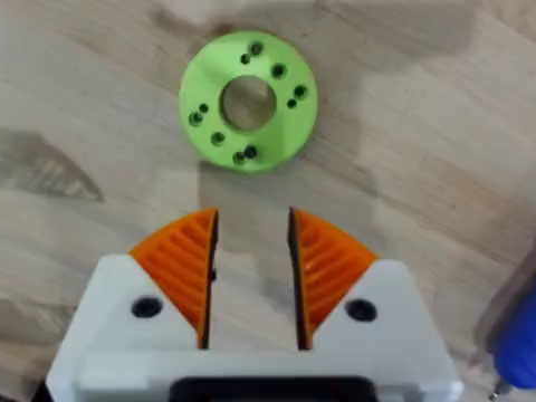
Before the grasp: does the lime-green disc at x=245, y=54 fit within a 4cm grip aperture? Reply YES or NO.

NO.

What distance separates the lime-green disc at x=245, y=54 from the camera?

244mm.

